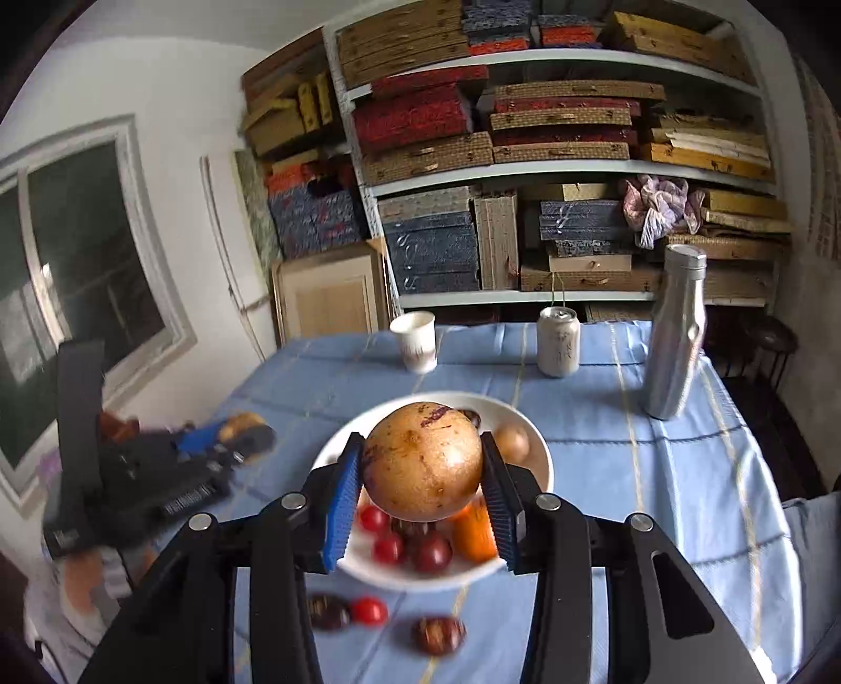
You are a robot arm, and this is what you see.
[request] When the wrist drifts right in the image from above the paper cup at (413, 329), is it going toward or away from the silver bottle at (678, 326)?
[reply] Toward.
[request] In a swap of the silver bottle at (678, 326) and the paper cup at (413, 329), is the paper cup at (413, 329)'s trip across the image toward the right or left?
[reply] Right.
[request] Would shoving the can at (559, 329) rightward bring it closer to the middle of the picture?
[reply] No.
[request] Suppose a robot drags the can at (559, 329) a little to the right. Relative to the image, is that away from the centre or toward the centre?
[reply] Away from the centre.
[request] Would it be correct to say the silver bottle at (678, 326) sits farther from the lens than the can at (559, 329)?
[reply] No.
